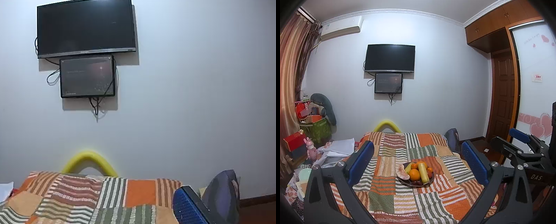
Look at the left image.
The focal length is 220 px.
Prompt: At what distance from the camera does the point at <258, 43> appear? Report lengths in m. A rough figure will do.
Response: The distance from the camera to the point at <258, 43> comes out to 1.6 m.

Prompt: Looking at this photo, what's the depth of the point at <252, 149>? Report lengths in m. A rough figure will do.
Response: The distance from the camera to the point at <252, 149> comes out to 1.7 m.

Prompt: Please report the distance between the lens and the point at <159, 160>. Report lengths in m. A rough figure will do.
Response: The camera is separated from the point at <159, 160> by 1.6 m.

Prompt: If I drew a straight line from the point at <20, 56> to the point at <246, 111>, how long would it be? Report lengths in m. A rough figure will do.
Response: The real-world distance between the point at <20, 56> and the point at <246, 111> is approximately 1.9 m.

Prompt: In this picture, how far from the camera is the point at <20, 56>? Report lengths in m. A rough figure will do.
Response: The point at <20, 56> is at a depth of 1.5 m.

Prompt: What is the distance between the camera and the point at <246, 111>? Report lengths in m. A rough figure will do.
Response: Looking through the camera, the point at <246, 111> is about 1.6 m away.

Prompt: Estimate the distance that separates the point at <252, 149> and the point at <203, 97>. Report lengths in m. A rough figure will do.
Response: The actual distance between the point at <252, 149> and the point at <203, 97> is close to 0.6 m.

